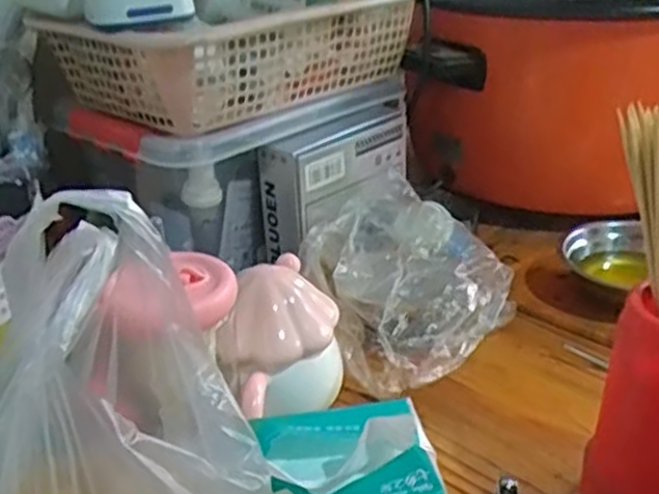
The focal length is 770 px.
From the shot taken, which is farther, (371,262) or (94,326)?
(371,262)

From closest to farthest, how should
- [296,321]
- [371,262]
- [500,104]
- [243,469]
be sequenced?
[243,469], [296,321], [371,262], [500,104]

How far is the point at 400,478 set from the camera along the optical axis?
1.416 feet

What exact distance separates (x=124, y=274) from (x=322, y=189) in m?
0.335

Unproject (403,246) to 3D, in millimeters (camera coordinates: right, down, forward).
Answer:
(60, 0, 627)

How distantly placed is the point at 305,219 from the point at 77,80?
233mm

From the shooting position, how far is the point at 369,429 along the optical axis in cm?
42.9

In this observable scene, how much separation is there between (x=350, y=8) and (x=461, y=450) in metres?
0.382

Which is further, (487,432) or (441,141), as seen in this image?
(441,141)

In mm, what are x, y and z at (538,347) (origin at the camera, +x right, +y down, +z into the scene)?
(177, 85, 647)

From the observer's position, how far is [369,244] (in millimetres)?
666

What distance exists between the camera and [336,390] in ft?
1.876

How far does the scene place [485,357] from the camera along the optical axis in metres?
0.631

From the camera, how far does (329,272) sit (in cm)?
64.6

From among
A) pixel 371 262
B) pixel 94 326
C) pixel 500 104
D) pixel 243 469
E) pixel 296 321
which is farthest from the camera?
pixel 500 104

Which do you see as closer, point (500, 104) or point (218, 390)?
point (218, 390)

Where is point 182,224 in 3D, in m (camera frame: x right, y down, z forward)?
(-0.131, -0.020, 0.685)

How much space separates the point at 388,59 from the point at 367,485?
1.468 ft

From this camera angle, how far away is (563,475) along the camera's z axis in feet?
1.673

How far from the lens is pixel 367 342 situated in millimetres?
621

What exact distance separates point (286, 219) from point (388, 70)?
184 mm

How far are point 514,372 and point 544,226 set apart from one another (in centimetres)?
31.8

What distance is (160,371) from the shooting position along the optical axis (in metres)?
0.380
